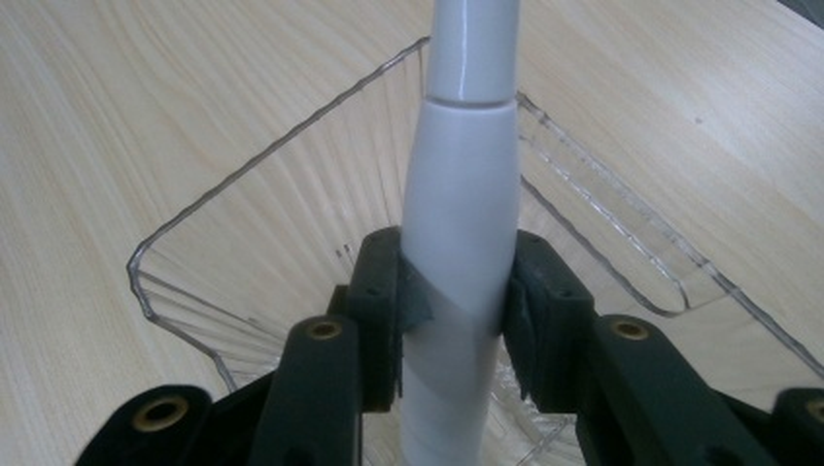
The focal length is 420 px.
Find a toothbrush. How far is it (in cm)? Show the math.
Position in the image: (459, 230)
Edge pixels: (404, 228), (514, 237)
Size in the image = sqrt((514 - 404)^2 + (237 - 228)^2) = 110 px
Actual size: about 2.3 cm
Distance from the camera = focal length * actual size / size in the image = 420 * 2.3 / 110 = 8.8 cm
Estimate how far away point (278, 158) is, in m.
0.224
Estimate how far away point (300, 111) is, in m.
0.237
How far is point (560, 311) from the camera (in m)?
0.072
